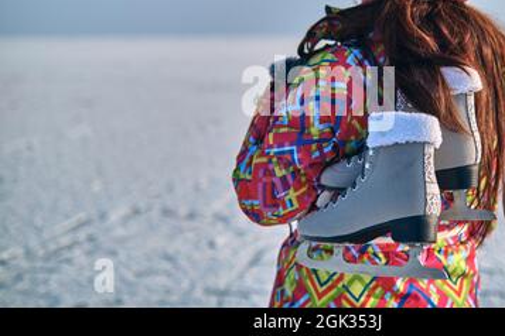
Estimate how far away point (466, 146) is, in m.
3.864
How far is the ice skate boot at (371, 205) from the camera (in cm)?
379.6
